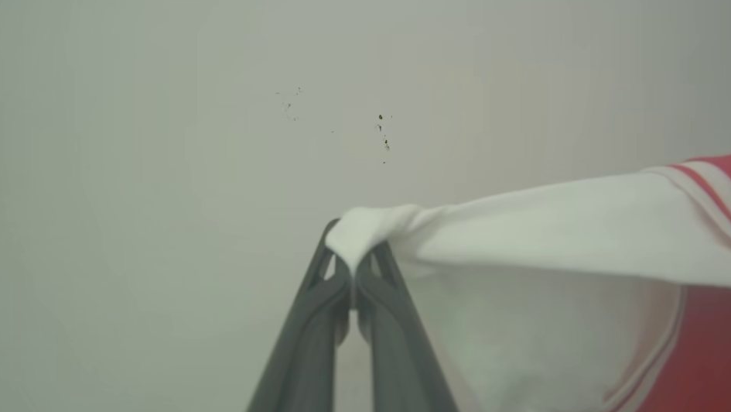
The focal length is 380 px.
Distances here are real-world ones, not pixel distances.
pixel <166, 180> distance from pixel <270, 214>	122 mm.
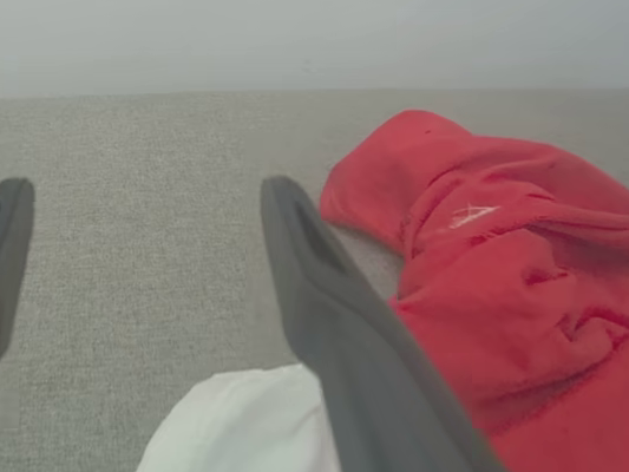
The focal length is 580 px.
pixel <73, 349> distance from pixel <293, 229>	176 mm.
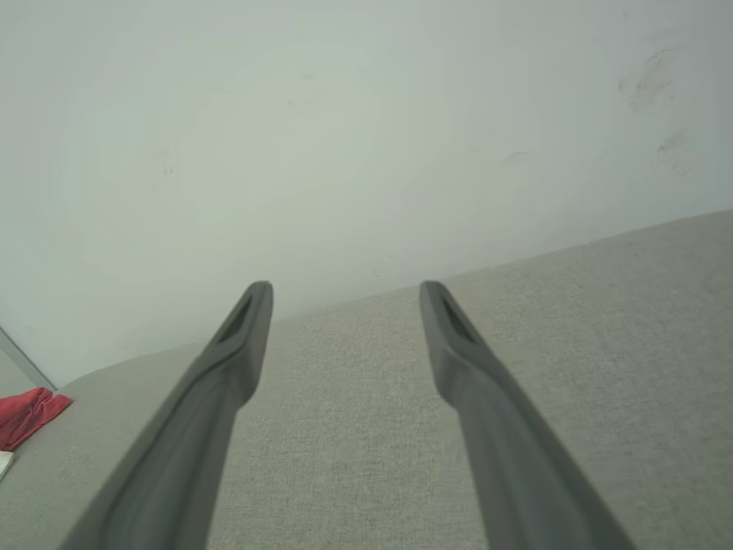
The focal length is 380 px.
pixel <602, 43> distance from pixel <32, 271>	1154 mm.
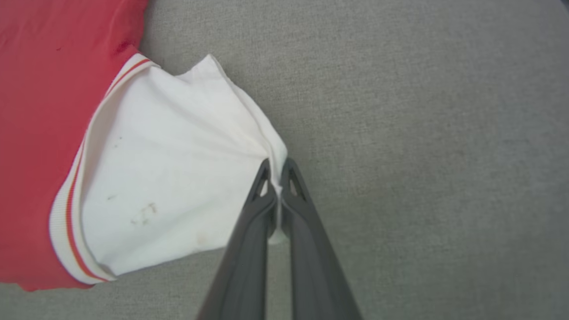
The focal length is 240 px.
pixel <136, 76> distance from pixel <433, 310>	240 mm.
